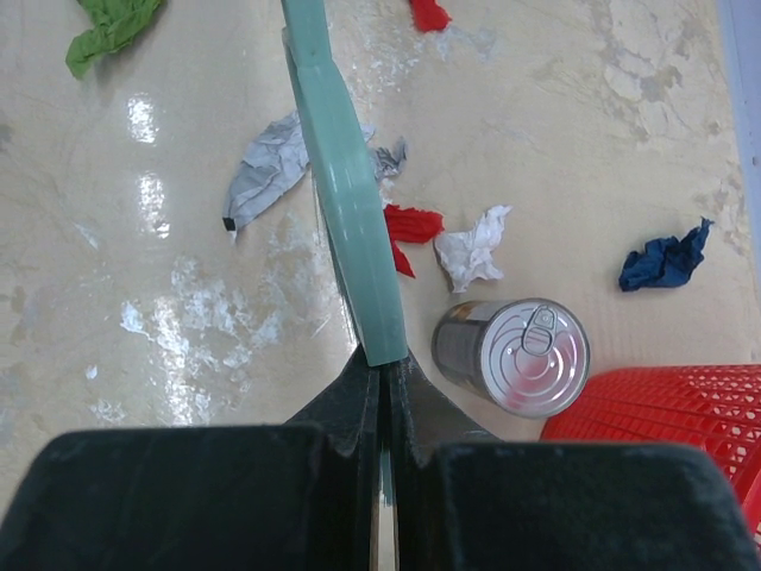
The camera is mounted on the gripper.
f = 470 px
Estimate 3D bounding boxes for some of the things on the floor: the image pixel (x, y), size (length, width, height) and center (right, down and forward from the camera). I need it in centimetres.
- white crumpled paper: [466, 257]; [7.6, 5.4, 3.3]; [8.5, -3.0, 38.2] cm
- dark blue crumpled paper: [671, 262]; [8.8, 4.7, 3.7]; [24.6, -1.8, 40.5] cm

